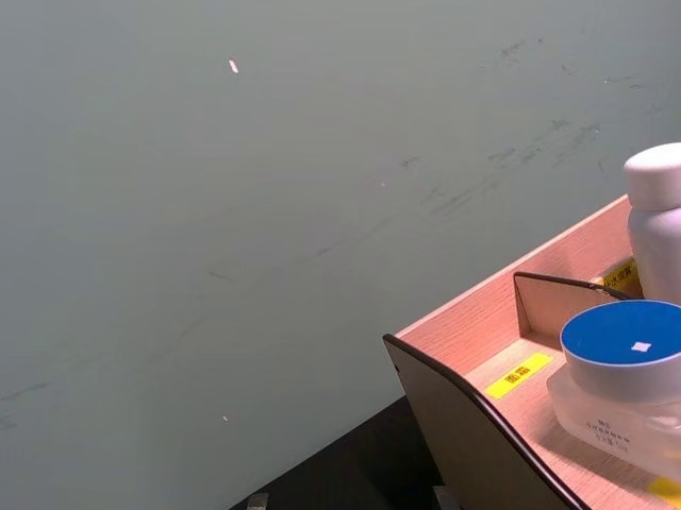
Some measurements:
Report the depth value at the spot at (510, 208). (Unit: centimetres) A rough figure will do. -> I'd estimate 46 cm.
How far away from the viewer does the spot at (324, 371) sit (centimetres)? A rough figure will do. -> The camera is 43 cm from the spot at (324, 371).
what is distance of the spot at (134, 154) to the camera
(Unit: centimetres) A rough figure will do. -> The depth is 33 cm.
